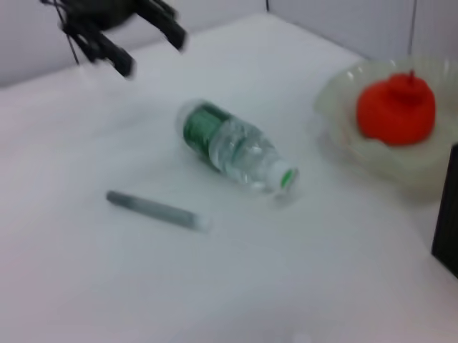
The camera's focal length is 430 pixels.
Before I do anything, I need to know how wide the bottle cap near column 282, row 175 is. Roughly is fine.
0.03 m

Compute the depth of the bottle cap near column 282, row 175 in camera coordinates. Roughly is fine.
0.42 m

